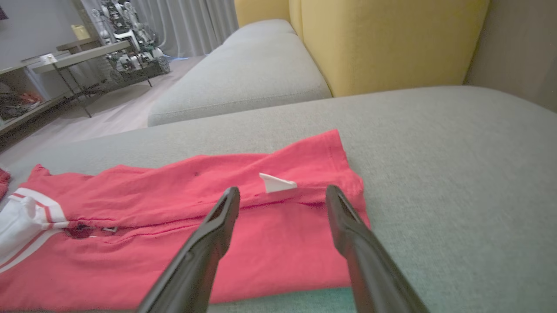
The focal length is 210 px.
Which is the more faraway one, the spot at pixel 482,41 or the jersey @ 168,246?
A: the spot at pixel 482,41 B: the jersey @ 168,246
A
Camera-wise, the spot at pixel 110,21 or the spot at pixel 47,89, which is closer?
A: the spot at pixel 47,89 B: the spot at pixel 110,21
A
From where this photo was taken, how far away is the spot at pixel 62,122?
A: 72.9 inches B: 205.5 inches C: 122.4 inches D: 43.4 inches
A
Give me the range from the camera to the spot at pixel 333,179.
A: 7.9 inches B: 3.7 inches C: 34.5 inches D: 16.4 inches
A
